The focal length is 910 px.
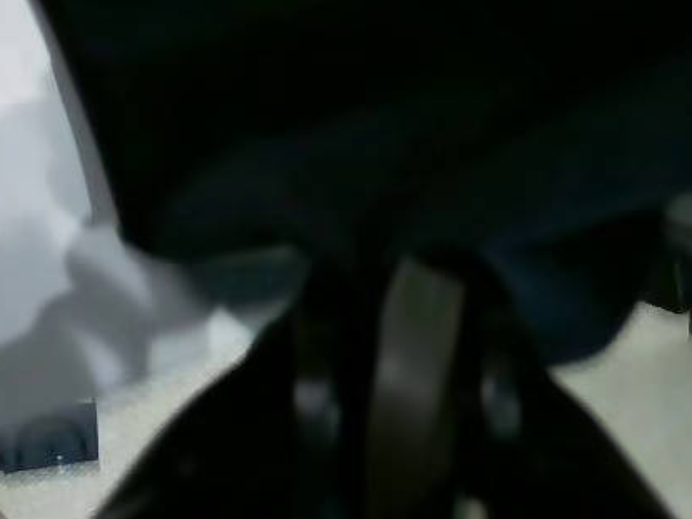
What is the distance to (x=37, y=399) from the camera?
19.4cm

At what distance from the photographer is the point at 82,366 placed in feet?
0.65

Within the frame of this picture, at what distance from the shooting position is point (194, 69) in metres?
0.18

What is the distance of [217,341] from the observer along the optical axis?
206 mm

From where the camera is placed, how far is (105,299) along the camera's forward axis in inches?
7.72

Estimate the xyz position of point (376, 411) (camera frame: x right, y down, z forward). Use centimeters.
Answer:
(0.3, 1.7, 9.8)

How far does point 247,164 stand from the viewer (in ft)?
0.60

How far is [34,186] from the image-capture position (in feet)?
0.61

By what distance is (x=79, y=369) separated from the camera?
0.646 ft

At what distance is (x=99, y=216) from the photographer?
0.19 meters
